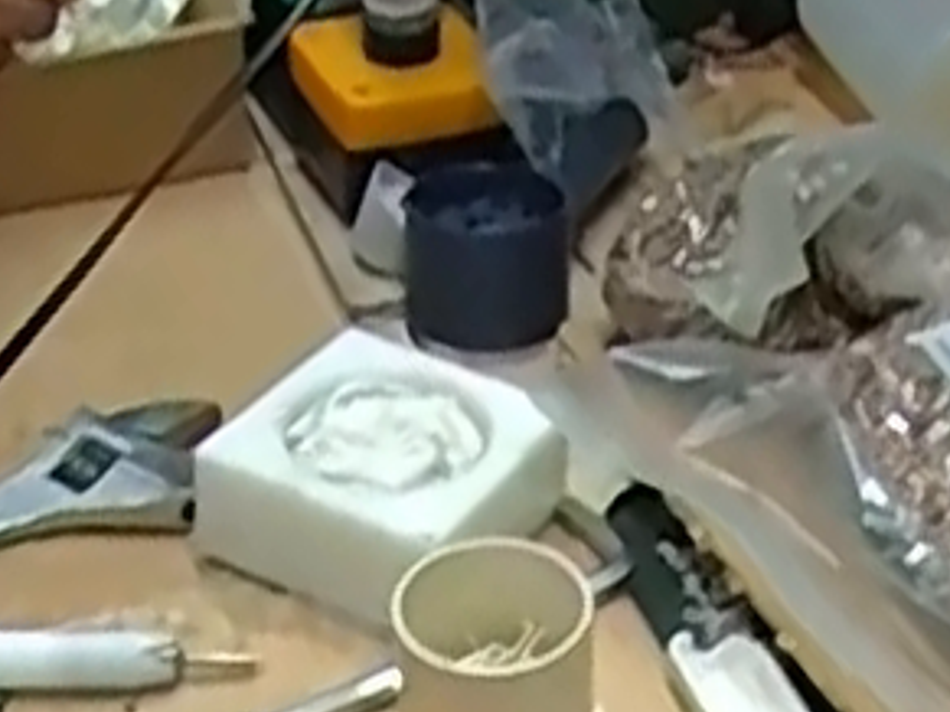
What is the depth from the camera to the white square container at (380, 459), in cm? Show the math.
Opposite edges: (238, 413), (531, 536)
Physical size across the view ≈ 9.5 cm
Size in pixels = √((531 - 238)² + (536 - 413)²) = 318 px
Focal length ≈ 1910 px
Distance = focal length · physical size / size in pixels = 1910 · 9.5 / 318 = 57.1 cm
